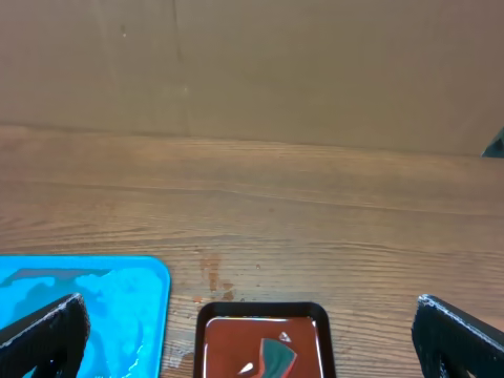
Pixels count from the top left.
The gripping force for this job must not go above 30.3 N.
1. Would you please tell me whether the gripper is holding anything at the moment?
No, the gripper's jaws are apart with nothing held between them.
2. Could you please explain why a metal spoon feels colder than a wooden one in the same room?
Metal conducts heat away from your hand faster than wood does.
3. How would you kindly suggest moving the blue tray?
Grip it firmly by its rim and keep it level so that nothing inside slides or spills.
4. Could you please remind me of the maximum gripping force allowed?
30.3 N
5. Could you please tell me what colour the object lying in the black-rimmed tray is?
A green object is lying in the black-rimmed tray.
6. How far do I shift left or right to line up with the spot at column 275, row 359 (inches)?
1.4 inches right or so.
